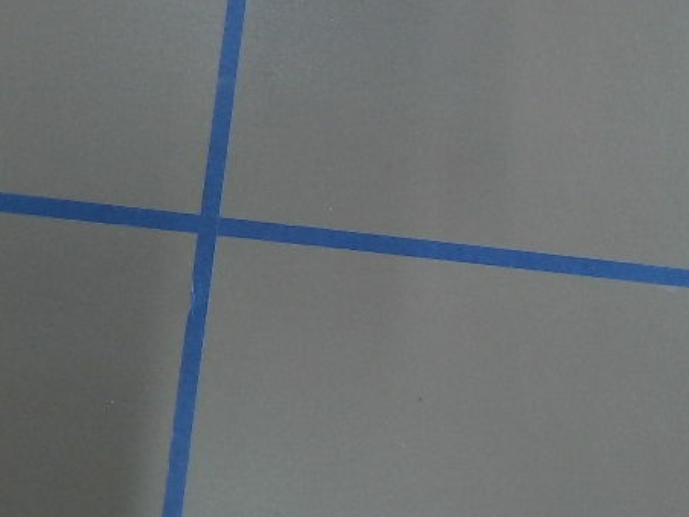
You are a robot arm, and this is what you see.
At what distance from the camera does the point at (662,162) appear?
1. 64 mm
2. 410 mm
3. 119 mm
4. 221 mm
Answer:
2
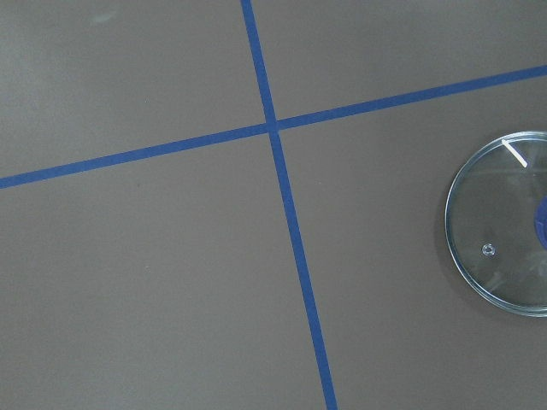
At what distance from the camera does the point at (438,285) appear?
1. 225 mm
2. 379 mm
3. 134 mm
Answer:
2
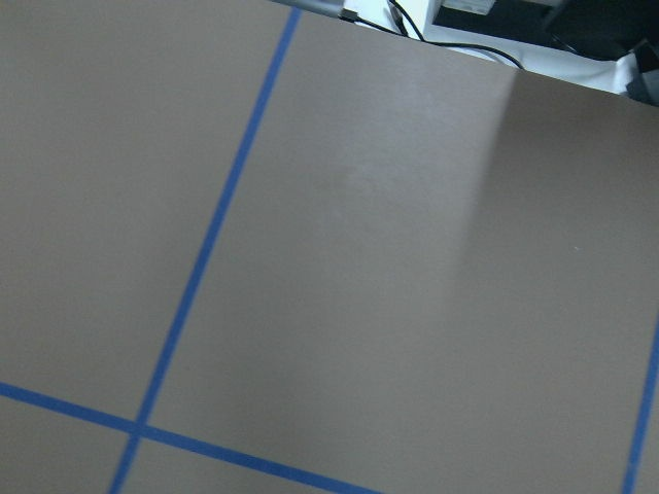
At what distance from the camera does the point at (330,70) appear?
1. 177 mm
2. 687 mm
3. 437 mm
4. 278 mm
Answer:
3
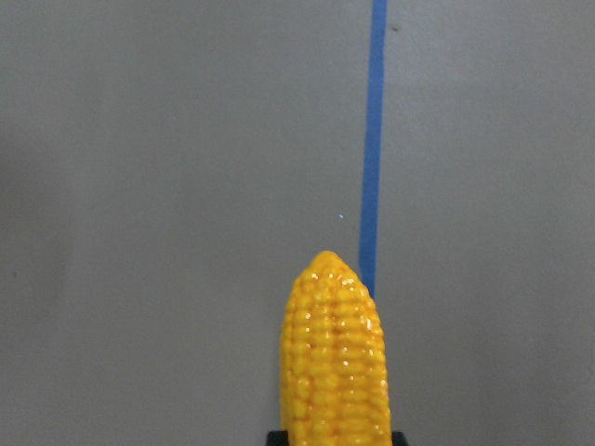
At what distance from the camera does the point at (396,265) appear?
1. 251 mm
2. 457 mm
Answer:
1
